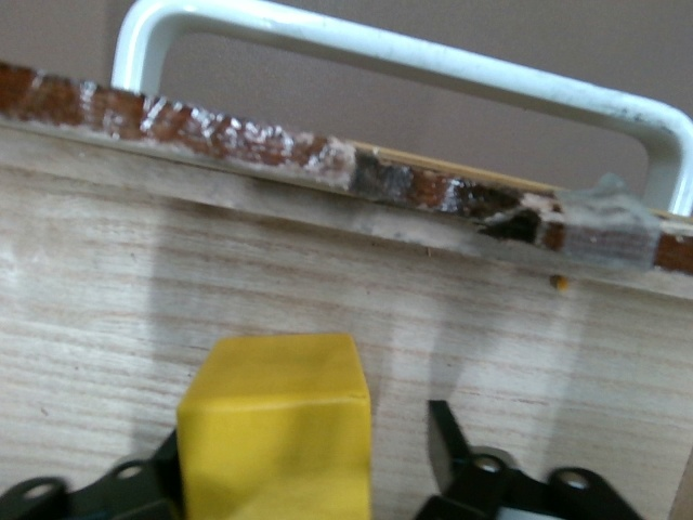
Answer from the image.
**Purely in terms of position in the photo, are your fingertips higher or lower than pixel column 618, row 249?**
Lower.

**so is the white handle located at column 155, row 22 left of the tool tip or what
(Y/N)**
Y.

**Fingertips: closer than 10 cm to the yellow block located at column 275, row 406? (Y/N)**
Y.

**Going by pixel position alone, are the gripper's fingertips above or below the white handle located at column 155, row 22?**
Below.

